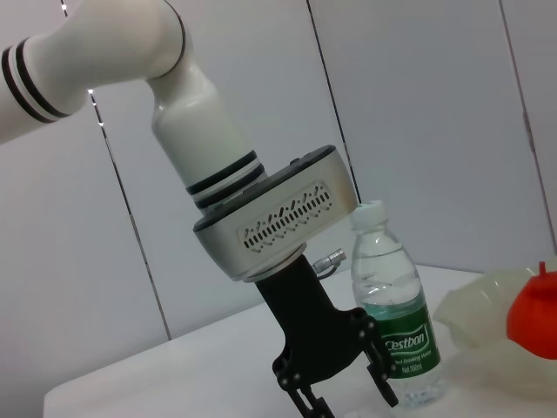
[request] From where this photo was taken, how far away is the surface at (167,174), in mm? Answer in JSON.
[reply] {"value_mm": 872}
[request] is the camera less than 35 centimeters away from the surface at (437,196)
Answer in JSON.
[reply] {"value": false}
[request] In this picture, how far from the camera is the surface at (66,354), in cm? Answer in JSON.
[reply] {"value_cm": 83}
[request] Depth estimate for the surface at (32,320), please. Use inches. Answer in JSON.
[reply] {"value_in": 32}
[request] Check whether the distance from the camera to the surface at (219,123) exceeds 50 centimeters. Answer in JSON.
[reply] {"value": false}
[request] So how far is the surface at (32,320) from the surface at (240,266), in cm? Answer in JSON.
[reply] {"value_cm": 58}
